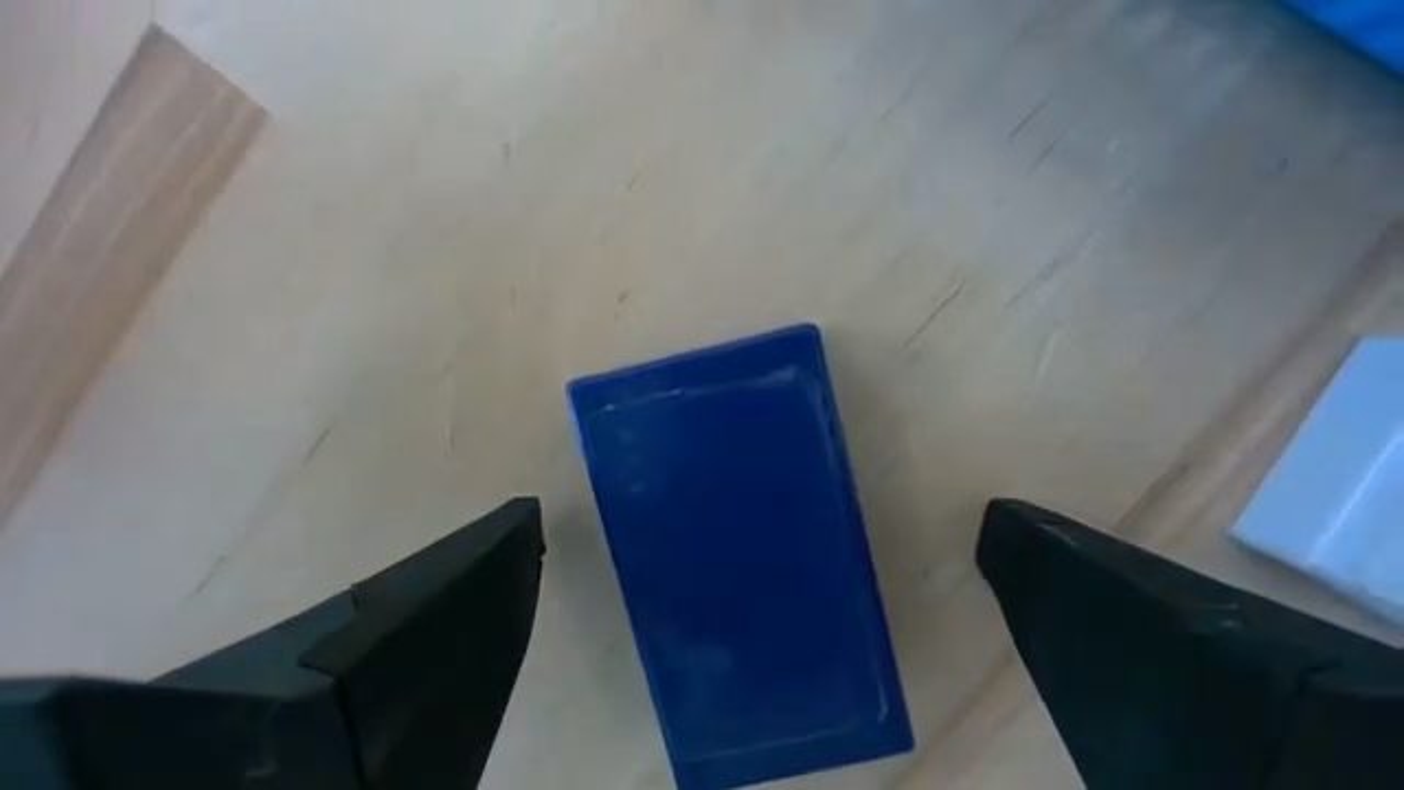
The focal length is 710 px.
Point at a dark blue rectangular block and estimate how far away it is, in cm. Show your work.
Position in the image: (742, 549)
Edge pixels: (622, 592), (865, 535)
Size in pixels = √((865 − 622)² + (592 − 535)²) = 250 px
Real size ≈ 3.3 cm
Depth = focal length × real size ÷ size in pixels = 710 × 3.3 ÷ 250 = 9.4 cm
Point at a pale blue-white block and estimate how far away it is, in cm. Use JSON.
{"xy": [1339, 472], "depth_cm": 9.1}
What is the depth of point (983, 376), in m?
0.098
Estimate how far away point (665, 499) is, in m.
0.092
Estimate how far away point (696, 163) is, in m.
0.097
